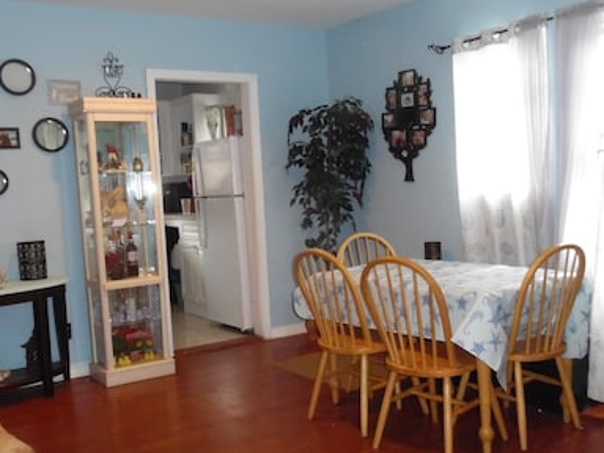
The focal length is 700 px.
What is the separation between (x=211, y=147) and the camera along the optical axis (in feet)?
19.5

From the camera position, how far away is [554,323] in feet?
10.1

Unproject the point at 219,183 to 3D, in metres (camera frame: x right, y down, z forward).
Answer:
(-0.68, -0.35, 5.83)

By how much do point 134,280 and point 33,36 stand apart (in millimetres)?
1687

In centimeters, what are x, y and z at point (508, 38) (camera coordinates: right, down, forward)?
(123, -111, 414)

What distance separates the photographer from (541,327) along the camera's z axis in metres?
3.06

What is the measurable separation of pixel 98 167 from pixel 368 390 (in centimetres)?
229

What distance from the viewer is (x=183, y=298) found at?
6.94m

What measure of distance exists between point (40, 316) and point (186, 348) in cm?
136

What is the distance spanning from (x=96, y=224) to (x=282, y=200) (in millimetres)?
1632

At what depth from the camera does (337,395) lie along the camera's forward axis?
3.85 m

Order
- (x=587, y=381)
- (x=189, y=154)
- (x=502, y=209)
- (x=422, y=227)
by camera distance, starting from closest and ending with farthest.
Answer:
(x=587, y=381), (x=502, y=209), (x=422, y=227), (x=189, y=154)

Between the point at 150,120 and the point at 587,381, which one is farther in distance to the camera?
the point at 150,120

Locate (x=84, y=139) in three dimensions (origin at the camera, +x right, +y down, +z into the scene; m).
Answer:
(-1.40, -0.56, 4.61)

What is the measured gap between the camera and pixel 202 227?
20.3ft

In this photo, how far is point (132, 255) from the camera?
15.5 ft

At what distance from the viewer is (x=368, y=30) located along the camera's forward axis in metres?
5.34

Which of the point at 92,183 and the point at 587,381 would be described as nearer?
the point at 587,381

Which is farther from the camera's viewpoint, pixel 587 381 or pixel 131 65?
pixel 131 65

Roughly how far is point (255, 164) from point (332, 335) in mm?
2377

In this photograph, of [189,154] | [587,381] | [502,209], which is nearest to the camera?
[587,381]

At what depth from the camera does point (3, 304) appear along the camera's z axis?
4.13m

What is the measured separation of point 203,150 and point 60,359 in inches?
86.8
